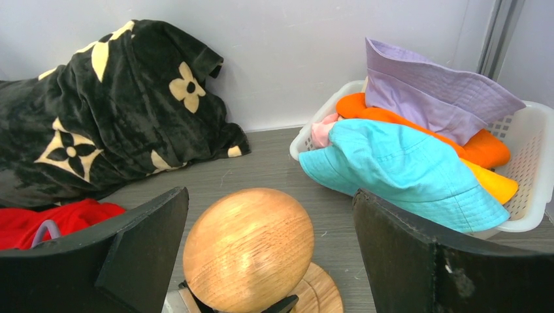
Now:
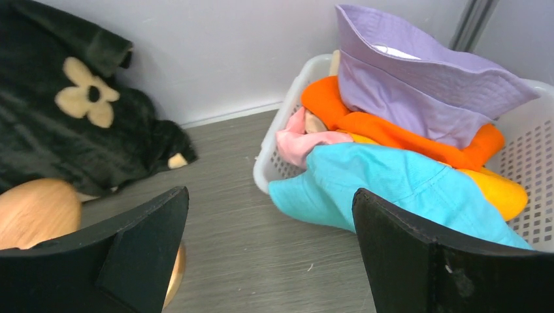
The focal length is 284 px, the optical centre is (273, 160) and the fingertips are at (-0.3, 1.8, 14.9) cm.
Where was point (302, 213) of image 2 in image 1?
[321, 173]
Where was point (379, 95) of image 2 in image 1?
[391, 97]
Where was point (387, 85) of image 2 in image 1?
[397, 89]
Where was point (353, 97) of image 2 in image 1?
[373, 101]
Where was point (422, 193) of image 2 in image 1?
[410, 153]
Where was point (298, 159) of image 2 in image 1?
[325, 140]
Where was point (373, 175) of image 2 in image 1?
[374, 139]
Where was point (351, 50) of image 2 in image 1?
[372, 64]
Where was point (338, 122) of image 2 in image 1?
[357, 113]
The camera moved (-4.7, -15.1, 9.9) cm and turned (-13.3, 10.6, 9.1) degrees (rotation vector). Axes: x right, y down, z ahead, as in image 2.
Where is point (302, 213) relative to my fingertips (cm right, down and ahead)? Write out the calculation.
Match in image 1: (321, 173)
Lens distortion: small
With the camera's turn undone = (321, 173) rotated by (13.3, -10.6, -9.1) degrees = (265, 103)
Parallax in y = 103 - 213 = -110 px
Pixels from centre = 103 - 160 = -57 px
Depth = (focal length × move down - pixels from centre × move ahead) / parallax = (284 × (-15.1) - (-57) × 9.9) / (-110) = (-4288.4 - (-564.3)) / (-110) = -3724.1 / (-110) = 33.9 cm
Right of the camera = (x - centre x) × depth / focal length = (302 - 273) × 33.9 / 284 = 3.5 cm
Down from the camera = (y - centre y) × depth / focal length = (213 - 160) × 33.9 / 284 = 6.3 cm
From the fingertips = (right, down, depth) - fingertips = (3.5, 6.3, 33.9) - (-0.3, 1.8, 14.9) = (3.8, 4.5, 19.0) cm
Between the fingers? no
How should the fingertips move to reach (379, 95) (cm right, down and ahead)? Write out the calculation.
Match in image 1: (391, 97)
Lens distortion: small
With the camera's turn undone = (391, 97) rotated by (13.3, -10.6, -9.1) degrees = (324, 14)
Parallax in y = 14 - 95 = -81 px
Pixels from centre = 14 - 160 = -146 px
Depth = (focal length × move down - pixels from centre × move ahead) / parallax = (284 × (-15.1) - (-146) × 9.9) / (-81) = (-4288.4 - (-1445.4)) / (-81) = -2843 / (-81) = 35.1 cm
Right of the camera ≈ 13.3 cm
Down from the camera ≈ -8.1 cm
From the fingertips = (right, down, depth) - fingertips = (13.3, -8.1, 35.1) - (-0.3, 1.8, 14.9) = (13.6, -9.9, 20.2) cm
Between the fingers? no
